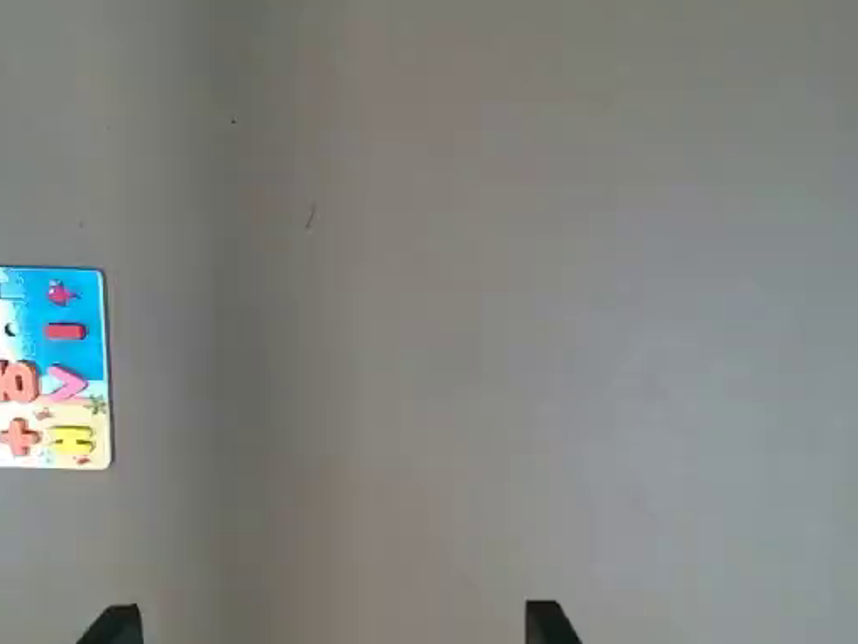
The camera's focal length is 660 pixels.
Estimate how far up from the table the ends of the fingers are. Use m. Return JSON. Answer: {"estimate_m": 0.415}
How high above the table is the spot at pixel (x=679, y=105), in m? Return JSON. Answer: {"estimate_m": 0.000}
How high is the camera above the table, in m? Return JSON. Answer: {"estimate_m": 0.558}
